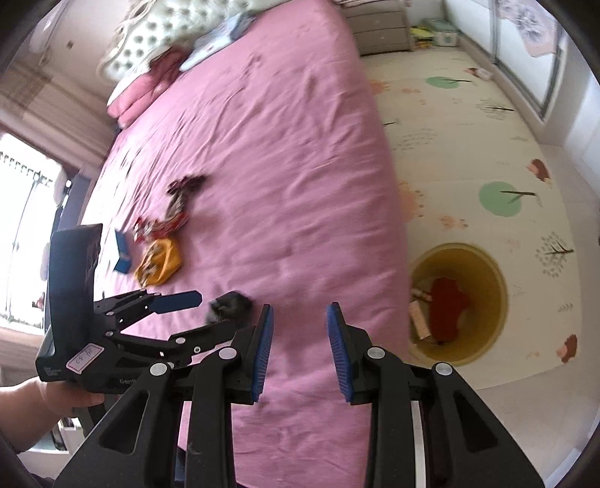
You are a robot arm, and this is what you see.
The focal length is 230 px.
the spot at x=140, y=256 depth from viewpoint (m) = 0.502
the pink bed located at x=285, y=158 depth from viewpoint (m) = 0.371
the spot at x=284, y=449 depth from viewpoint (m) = 0.222
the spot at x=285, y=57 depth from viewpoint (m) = 0.507
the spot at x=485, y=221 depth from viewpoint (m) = 0.622
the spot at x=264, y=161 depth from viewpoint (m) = 0.388
